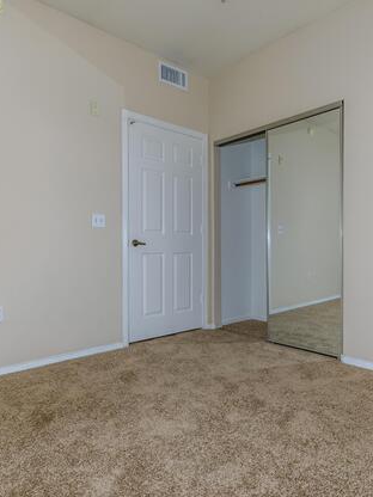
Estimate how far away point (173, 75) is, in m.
3.71
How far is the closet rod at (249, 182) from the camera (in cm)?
427.9
